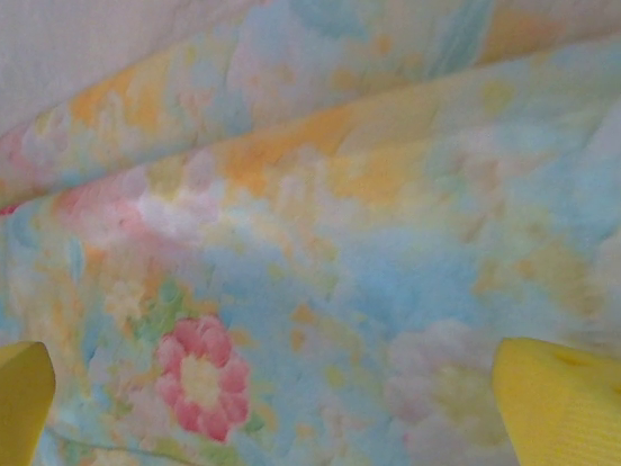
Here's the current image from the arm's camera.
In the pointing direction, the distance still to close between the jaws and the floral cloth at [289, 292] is 0.05 metres.
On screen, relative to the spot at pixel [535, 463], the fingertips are higher.
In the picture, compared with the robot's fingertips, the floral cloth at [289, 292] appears higher.
